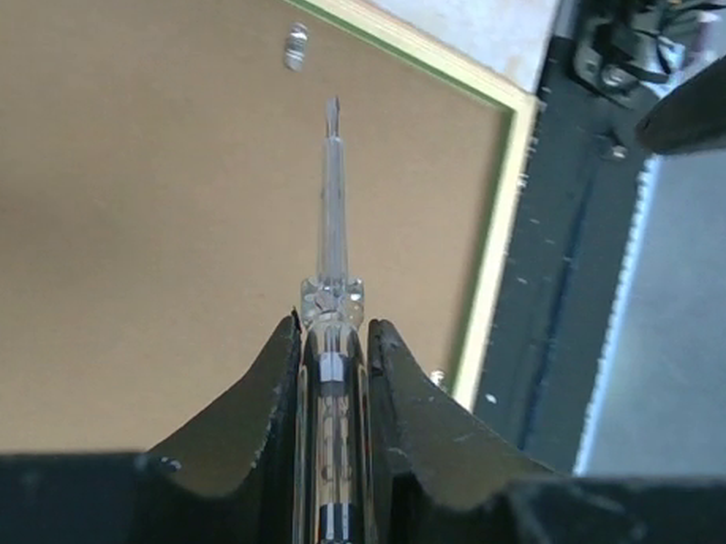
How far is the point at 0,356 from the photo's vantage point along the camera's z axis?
270mm

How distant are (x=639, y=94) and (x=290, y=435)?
476 millimetres

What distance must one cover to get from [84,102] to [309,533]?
0.783ft

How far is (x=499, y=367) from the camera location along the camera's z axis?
44.1 centimetres

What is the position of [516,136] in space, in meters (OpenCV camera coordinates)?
(0.093, -0.082, 0.416)

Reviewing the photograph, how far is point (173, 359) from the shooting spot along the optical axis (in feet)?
1.019

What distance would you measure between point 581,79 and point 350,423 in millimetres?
408

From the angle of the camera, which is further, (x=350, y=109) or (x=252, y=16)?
(x=350, y=109)

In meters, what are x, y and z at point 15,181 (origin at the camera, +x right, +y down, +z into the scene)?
(-0.140, -0.037, 0.268)

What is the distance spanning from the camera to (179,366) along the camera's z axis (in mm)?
313

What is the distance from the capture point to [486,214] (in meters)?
0.413

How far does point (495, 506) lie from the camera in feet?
0.137

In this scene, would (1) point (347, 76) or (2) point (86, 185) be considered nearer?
(2) point (86, 185)

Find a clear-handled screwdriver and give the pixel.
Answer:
(334, 211)

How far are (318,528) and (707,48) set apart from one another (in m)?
0.560

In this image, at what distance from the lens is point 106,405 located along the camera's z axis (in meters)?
0.295

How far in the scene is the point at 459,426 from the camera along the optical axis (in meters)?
0.091

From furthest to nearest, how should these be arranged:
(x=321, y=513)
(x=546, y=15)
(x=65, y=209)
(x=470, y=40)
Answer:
(x=546, y=15)
(x=470, y=40)
(x=65, y=209)
(x=321, y=513)
